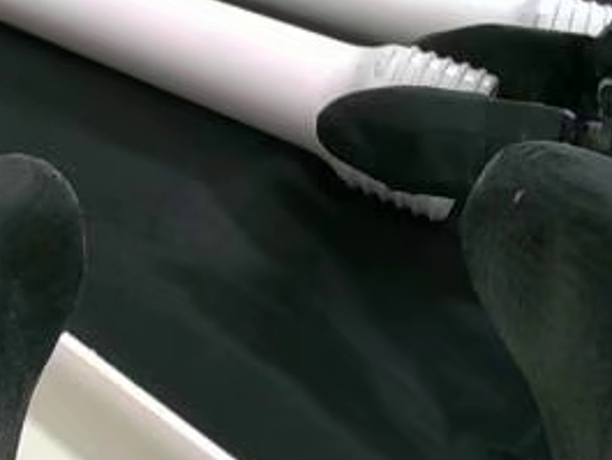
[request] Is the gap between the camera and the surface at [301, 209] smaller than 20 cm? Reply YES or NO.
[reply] NO
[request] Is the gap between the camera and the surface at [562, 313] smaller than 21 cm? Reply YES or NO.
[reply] YES
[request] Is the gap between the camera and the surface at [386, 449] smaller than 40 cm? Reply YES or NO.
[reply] YES
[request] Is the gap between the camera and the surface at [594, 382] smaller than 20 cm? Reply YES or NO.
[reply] YES
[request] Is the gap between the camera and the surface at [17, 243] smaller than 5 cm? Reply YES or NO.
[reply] NO
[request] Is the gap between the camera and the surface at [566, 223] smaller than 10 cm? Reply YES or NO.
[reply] YES
